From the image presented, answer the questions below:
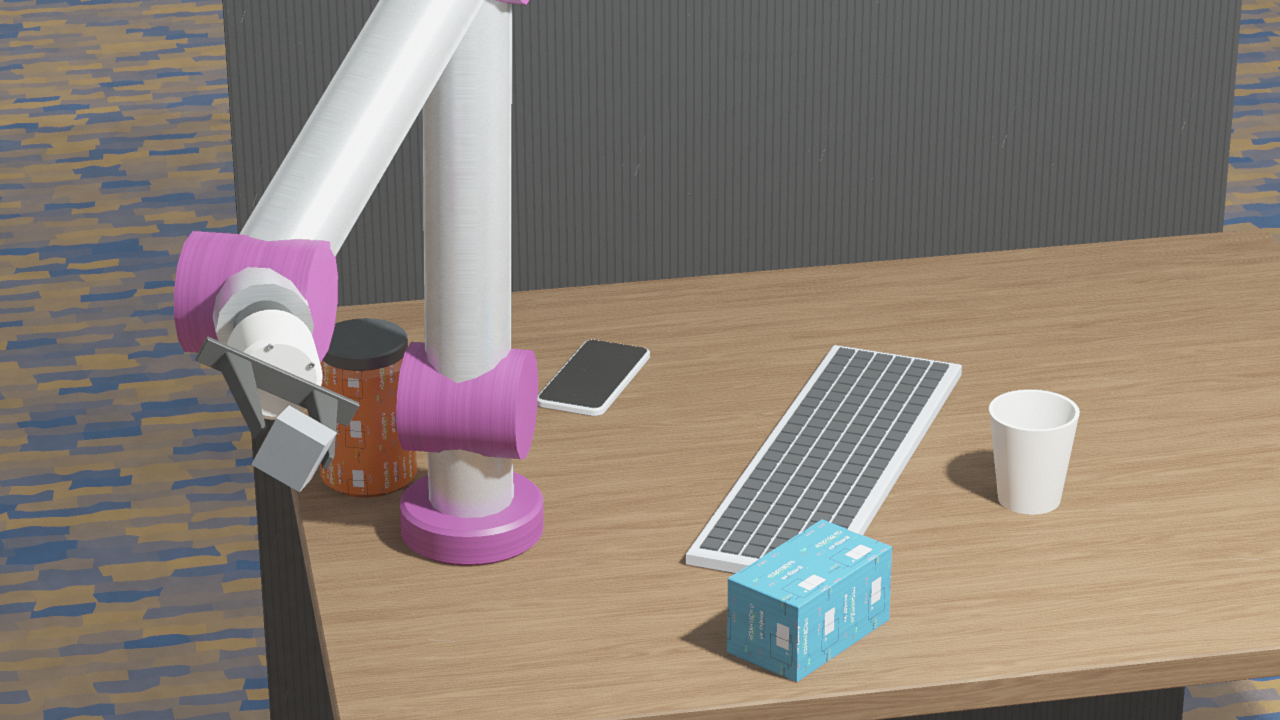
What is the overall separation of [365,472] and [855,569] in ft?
1.62

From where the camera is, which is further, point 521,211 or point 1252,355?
point 521,211

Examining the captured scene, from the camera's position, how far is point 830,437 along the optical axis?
116.18 inches

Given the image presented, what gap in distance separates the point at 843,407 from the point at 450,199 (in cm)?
51.5

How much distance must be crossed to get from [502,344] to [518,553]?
0.19m

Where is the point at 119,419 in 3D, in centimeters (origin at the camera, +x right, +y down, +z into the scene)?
(-75.7, 8.6, 463.9)

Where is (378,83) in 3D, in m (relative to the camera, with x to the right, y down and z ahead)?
(-0.207, -0.219, 2.533)

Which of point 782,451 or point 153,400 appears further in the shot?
point 153,400

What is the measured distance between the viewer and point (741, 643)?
8.629 ft

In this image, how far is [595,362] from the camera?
10.211 feet

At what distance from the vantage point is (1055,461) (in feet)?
9.27

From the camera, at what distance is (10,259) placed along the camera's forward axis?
5142 mm

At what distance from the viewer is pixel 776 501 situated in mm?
2842

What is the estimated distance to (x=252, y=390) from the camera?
2261 millimetres

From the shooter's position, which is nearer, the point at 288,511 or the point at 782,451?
the point at 782,451

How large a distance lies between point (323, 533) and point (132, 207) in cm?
259.3

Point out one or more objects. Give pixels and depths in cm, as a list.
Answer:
- cup (1032, 448): 281.4 cm
- block (294, 448): 219.6 cm

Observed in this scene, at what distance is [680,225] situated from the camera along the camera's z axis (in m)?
3.45
